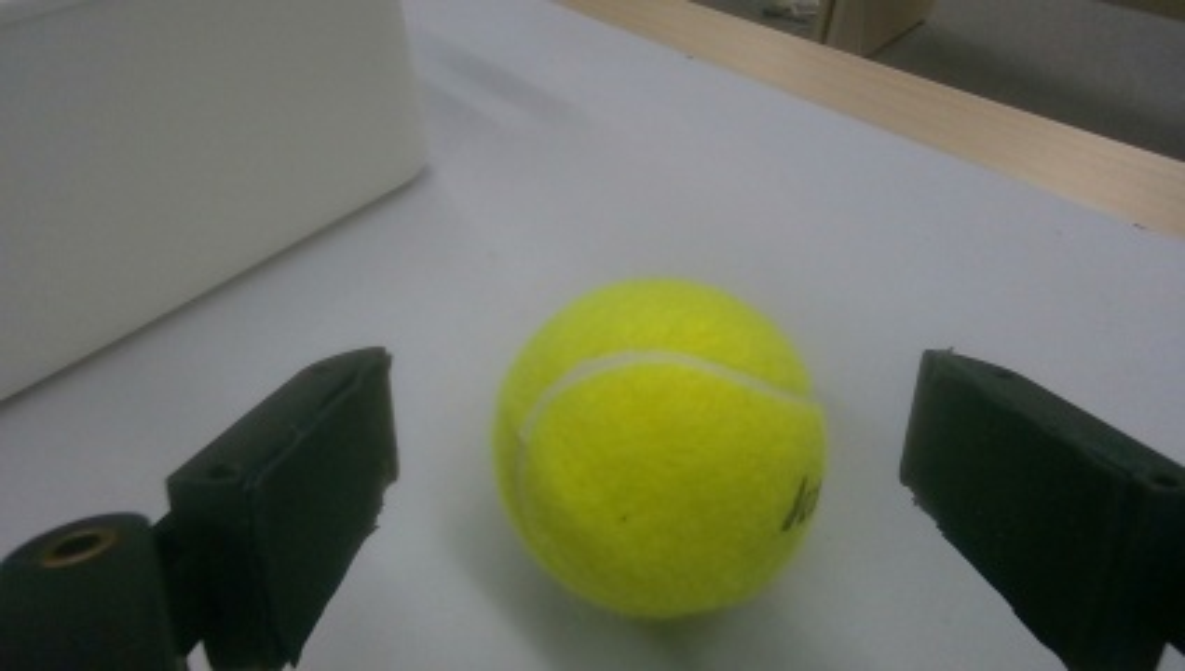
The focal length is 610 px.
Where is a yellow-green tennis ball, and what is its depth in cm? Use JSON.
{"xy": [658, 462], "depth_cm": 9.8}
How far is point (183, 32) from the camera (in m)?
0.156
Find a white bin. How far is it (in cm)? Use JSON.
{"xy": [183, 155], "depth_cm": 17.2}
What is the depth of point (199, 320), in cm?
19.9
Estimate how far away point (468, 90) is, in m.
0.289
